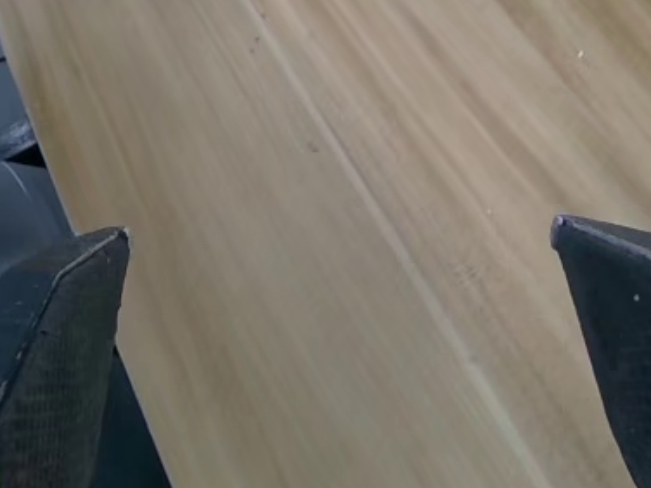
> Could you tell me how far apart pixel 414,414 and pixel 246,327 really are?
5.9 centimetres
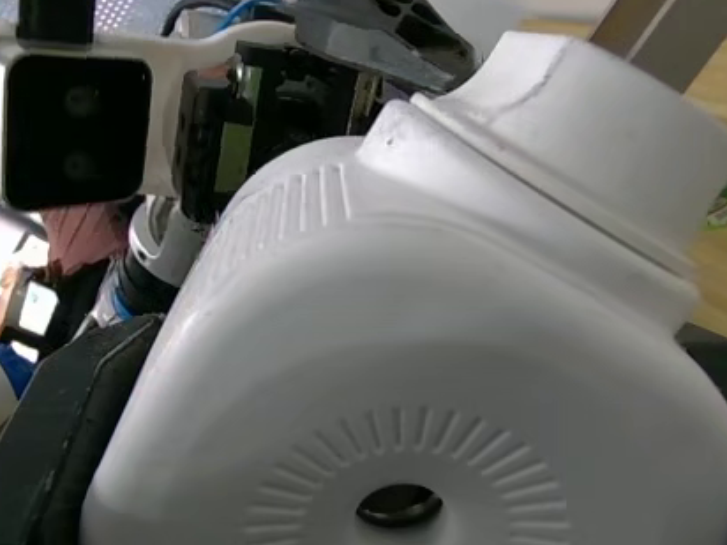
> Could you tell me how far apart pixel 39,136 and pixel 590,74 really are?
15.0 centimetres
